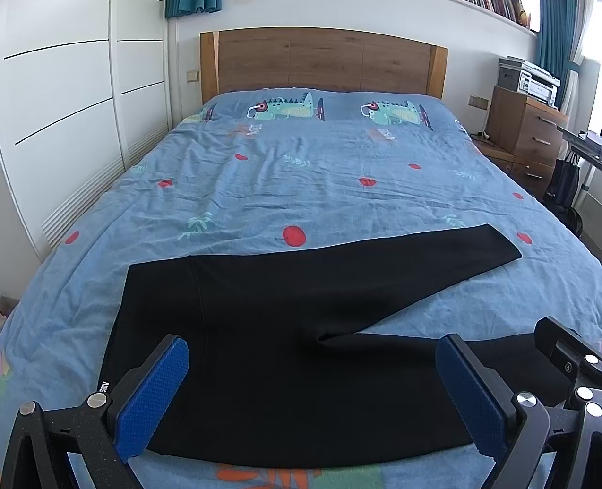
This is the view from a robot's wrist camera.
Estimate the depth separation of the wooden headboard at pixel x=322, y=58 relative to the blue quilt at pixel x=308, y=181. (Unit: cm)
78.2
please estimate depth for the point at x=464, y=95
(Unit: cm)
155.1
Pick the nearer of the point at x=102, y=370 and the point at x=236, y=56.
point at x=102, y=370
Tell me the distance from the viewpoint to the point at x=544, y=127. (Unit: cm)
125.6
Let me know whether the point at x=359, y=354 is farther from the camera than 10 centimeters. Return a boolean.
true
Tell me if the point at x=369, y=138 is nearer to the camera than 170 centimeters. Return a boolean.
true
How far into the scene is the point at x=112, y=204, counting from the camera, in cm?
59.5
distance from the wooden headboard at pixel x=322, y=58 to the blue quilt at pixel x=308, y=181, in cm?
122.6
